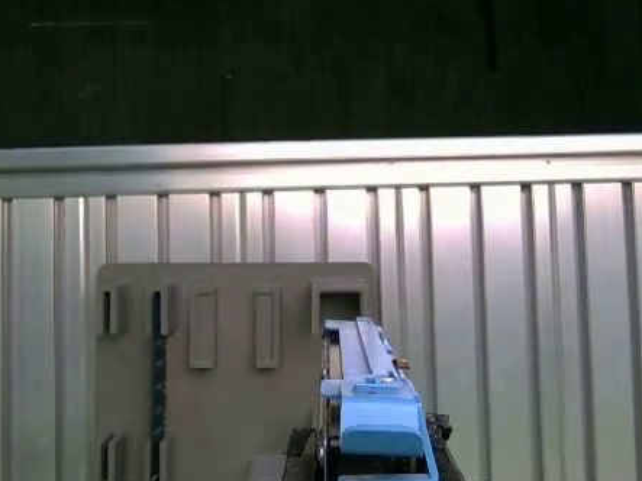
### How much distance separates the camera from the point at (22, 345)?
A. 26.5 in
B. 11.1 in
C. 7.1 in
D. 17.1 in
D. 17.1 in

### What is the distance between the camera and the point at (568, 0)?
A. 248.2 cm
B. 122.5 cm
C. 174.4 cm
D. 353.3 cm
B. 122.5 cm

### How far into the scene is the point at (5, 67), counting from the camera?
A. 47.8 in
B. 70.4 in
A. 47.8 in

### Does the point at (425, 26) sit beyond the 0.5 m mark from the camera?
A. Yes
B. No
A. Yes

